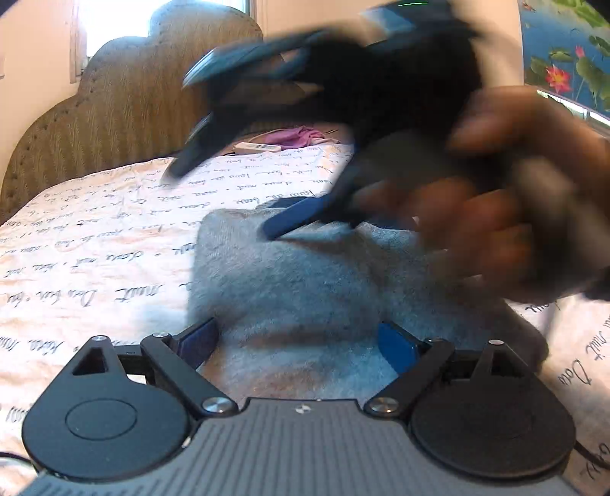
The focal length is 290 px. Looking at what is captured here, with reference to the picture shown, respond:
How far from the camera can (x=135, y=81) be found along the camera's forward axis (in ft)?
2.612

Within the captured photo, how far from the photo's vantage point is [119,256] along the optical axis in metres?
0.259

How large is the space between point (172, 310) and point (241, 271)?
6.8cm

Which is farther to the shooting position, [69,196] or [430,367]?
[69,196]

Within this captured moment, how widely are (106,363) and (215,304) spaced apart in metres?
0.084

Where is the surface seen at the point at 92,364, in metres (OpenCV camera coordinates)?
(-0.072, 0.037, 0.073)

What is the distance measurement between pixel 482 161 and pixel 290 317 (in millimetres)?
119

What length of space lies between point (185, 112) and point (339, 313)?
4.107 feet

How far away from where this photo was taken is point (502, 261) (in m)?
0.092

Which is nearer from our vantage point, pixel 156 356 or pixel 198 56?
pixel 156 356

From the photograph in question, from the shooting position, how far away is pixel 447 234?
10.8cm

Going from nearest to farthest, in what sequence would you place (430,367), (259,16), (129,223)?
(430,367) → (129,223) → (259,16)

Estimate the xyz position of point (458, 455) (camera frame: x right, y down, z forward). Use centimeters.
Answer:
(3.1, 3.9, 3.9)

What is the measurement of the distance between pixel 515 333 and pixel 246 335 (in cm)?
14.6

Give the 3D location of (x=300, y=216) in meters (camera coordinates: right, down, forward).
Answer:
(0.000, -0.029, 0.198)

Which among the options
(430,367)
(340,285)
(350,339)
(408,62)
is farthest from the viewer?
(340,285)

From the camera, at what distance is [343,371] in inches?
4.80

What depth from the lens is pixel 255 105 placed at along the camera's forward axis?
0.125 m

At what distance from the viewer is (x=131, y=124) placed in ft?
2.797

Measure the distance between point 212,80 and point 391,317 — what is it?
15.7 centimetres

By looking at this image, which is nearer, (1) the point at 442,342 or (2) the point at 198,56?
(1) the point at 442,342

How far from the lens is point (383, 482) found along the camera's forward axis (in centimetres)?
3.7

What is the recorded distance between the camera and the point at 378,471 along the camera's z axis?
4.0cm
